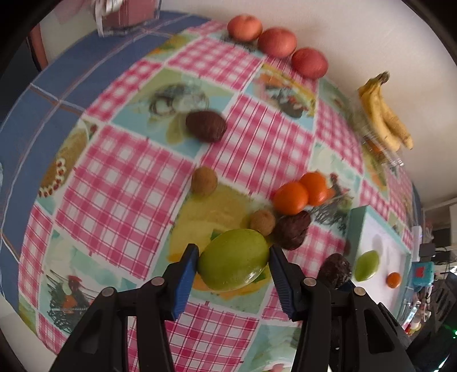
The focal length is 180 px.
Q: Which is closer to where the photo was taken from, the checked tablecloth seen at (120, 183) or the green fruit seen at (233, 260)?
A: the green fruit
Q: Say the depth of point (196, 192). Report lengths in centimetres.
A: 15.3 centimetres
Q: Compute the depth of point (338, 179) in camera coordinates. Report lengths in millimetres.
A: 228 millimetres
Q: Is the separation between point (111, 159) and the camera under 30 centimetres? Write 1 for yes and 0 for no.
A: 1
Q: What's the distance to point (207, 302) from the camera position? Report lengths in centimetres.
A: 14.7 centimetres
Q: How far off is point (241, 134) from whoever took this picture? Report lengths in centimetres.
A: 19.3 centimetres
